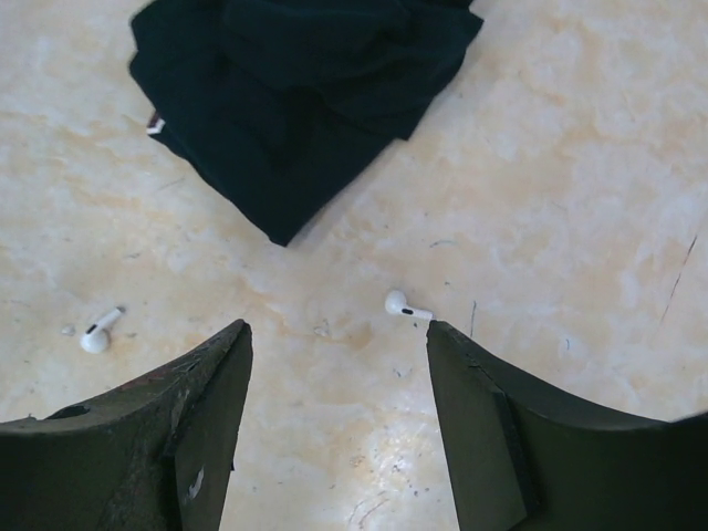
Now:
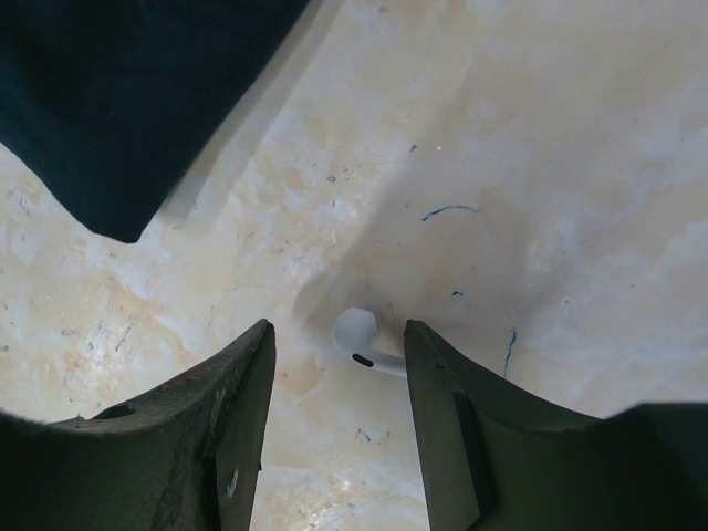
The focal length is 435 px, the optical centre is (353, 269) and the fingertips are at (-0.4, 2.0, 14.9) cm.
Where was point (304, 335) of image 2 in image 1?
[364, 309]
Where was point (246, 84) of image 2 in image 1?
[354, 175]
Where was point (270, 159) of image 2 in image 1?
[354, 216]
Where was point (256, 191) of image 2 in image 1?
[344, 231]
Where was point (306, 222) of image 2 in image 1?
[371, 247]
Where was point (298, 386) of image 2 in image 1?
[357, 344]
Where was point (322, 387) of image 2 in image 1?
[373, 343]
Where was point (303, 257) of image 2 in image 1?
[368, 265]
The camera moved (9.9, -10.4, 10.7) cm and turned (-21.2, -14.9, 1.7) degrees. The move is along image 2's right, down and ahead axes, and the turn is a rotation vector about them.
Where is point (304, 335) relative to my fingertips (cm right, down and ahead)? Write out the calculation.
Same point in image 1: (364, 309)
Lens distortion: small
Without the rotation = (364, 309) rotated by (21.2, 14.9, -1.7) degrees = (483, 140)
Disparity in y = 140 − 335 = -195 px
Pixels from centre = 140 − 269 = -129 px
Depth = (focal length × move down − pixels from centre × move ahead) / disparity = (435 × (-10.4) − (-129) × 10.7) / (-195) = (-4524 − (-1380.3)) / (-195) = -3143.7 / (-195) = 16.1 cm
Right of the camera = (x − centre x) × depth / focal length = (304 − 353) × 16.1 / 435 = -1.8 cm
Down from the camera = (y − centre y) × depth / focal length = (335 − 269) × 16.1 / 435 = 2.4 cm
Offset = (right, down, depth) − fingertips = (-1.8, 2.4, 16.1) − (-0.4, 2.0, 14.9) = (-1.4, 0.4, 1.2) cm
Would the fingertips close on that exact spot? maybe
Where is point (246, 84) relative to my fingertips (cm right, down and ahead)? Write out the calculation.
Same point in image 1: (354, 175)
Lens distortion: small
Without the rotation = (354, 175) rotated by (21.2, 14.9, -1.7) degrees = (476, -29)
Disparity in x = 476 − 246 = 230 px
Pixels from centre = 476 − 353 = 123 px
Depth = (focal length × move right − pixels from centre × move ahead) / disparity = (435 × 9.9 − 123 × 10.7) / 230 = (4306.5 − 1316.1) / 230 = 2990.4 / 230 = 13.0 cm
Right of the camera = (x − centre x) × depth / focal length = (246 − 353) × 13.0 / 435 = -3.2 cm
Down from the camera = (y − centre y) × depth / focal length = (84 − 269) × 13.0 / 435 = -5.5 cm
Offset = (right, down, depth) − fingertips = (-3.2, -5.5, 13.0) − (-0.4, 2.0, 14.9) = (-2.8, -7.5, -1.9) cm
Would the fingertips close on that exact spot? no
